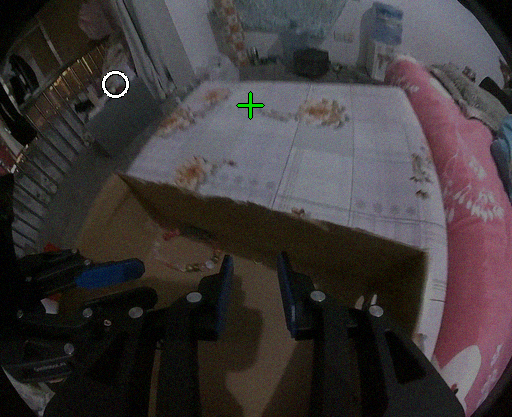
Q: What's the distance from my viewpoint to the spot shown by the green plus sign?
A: 15.2 in.
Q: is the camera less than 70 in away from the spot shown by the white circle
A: Yes.
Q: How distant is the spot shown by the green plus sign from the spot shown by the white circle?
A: 55.5 in.
